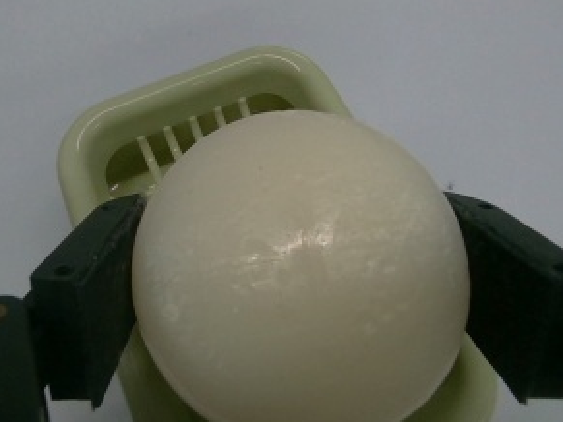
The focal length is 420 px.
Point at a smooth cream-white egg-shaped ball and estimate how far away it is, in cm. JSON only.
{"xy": [302, 277], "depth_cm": 6.8}
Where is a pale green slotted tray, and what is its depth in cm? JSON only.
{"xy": [132, 134], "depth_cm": 13.2}
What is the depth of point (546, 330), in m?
0.07
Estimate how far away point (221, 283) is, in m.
0.07
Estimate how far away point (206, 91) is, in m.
0.13
